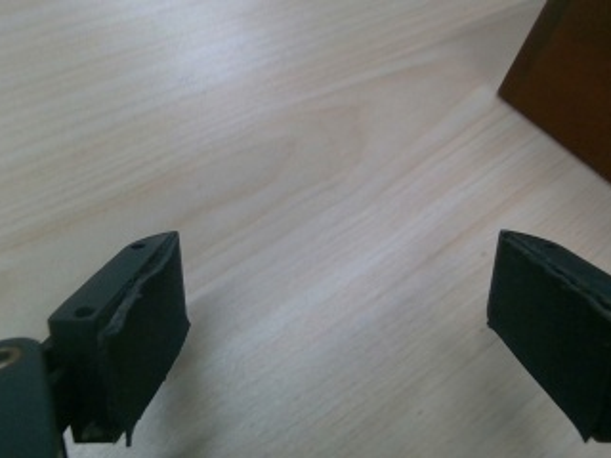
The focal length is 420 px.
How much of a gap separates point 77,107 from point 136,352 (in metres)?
0.120

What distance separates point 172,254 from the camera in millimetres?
84

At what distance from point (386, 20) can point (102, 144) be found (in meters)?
0.135

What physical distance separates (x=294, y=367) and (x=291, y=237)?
1.55 inches

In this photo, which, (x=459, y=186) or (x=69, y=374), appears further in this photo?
(x=459, y=186)

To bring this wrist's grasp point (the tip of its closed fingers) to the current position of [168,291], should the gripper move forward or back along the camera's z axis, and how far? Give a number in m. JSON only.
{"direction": "back", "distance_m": 0.032}

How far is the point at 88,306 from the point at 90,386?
12 millimetres

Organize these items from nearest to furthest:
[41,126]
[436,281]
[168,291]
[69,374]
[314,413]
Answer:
[69,374], [168,291], [314,413], [436,281], [41,126]

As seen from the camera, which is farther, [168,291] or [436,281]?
[436,281]

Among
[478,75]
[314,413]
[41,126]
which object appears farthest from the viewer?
[478,75]

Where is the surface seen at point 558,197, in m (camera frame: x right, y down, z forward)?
(0.086, -0.011, 0.142)

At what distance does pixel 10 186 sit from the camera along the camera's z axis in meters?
0.133

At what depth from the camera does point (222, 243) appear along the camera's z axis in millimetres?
126

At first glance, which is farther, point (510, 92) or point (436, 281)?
point (510, 92)

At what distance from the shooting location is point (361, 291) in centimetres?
12.1

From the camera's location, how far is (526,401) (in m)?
0.108

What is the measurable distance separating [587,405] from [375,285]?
61 mm

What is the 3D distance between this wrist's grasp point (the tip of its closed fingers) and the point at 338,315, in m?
0.017

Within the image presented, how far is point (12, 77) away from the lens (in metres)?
0.158

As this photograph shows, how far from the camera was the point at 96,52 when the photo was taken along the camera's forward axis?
16.8 centimetres

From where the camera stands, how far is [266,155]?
14.5 cm

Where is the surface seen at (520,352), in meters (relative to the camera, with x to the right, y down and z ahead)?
(0.045, 0.026, 0.087)

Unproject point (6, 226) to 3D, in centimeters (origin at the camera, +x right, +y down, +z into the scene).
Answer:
(-9.2, -0.1, 12.5)

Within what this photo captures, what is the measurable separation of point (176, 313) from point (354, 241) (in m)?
0.062

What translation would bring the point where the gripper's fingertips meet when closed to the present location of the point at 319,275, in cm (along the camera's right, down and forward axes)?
(-0.3, 0.6, 0.9)

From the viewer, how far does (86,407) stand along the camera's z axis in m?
0.062

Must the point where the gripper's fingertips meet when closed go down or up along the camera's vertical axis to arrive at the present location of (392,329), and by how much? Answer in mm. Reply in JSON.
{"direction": "down", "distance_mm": 20}
